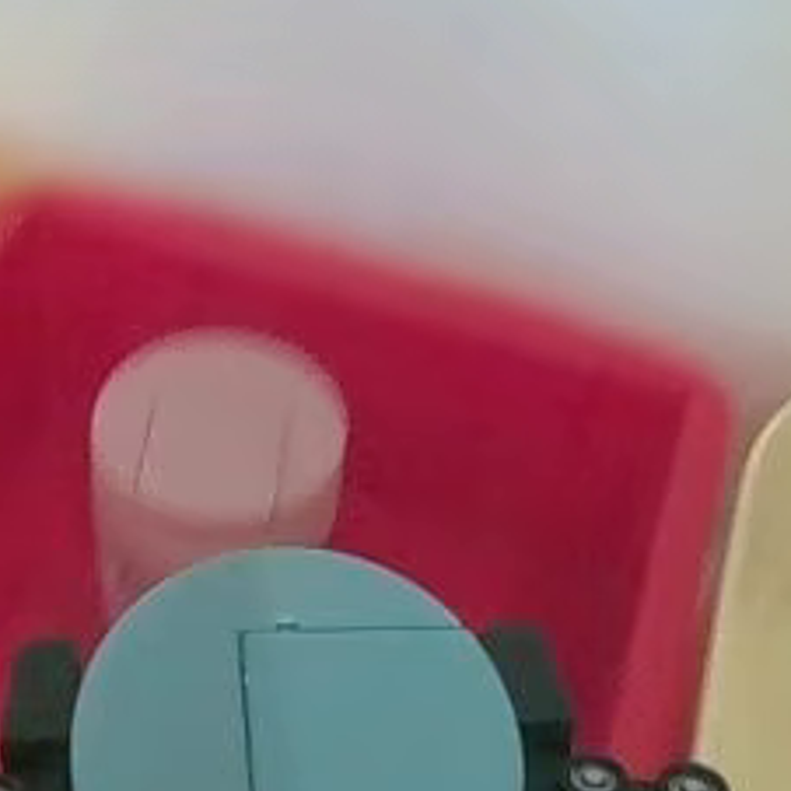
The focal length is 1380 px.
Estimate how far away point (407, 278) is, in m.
0.33
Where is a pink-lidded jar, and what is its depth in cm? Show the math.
Location: (215, 453)
Endpoints: (90, 480), (348, 457)
Span in pixels = sqrt((348 - 90)**2 + (480 - 457)**2) = 259 px
Physical span ~ 5.0 cm
Depth = focal length * physical span / span in pixels = 1380 * 5.0 / 259 = 26.6 cm
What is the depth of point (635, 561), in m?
0.30
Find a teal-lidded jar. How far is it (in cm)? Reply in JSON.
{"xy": [292, 743], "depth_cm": 14.8}
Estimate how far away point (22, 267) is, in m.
0.34
